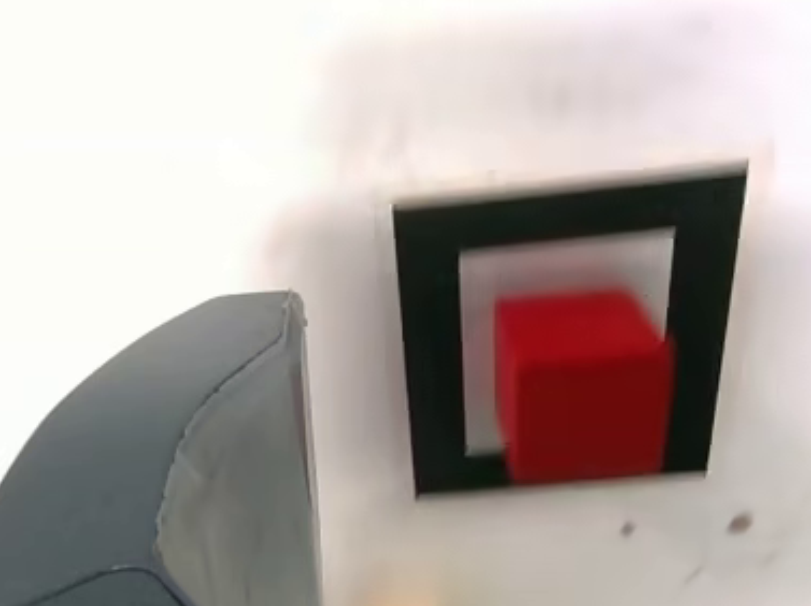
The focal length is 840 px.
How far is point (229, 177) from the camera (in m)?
0.24
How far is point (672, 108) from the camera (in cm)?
22.1
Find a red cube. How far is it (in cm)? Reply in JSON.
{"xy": [584, 364], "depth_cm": 21.8}
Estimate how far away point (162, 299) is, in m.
0.26
